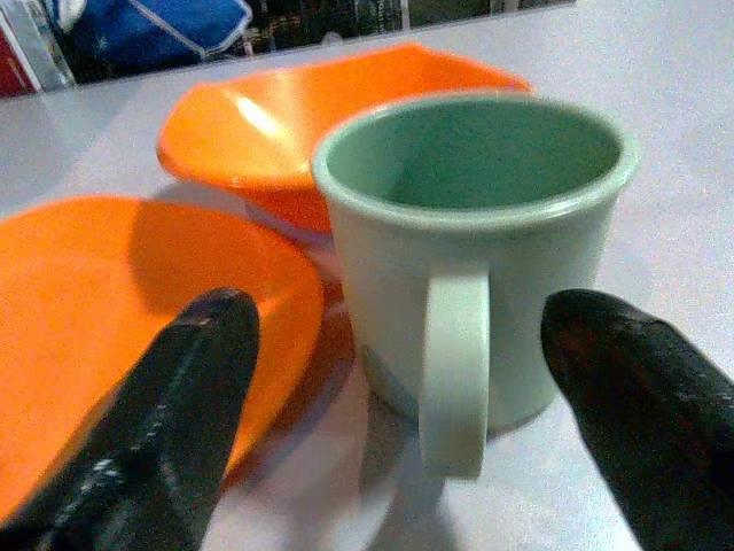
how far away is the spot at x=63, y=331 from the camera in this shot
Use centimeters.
approximately 18.9cm
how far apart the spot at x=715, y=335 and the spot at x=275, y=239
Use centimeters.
approximately 17.0cm
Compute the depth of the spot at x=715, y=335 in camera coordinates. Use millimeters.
approximately 155mm
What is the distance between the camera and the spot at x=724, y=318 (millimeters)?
approximately 160mm
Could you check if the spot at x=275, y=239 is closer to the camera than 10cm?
no
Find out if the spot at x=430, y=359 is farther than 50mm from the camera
yes
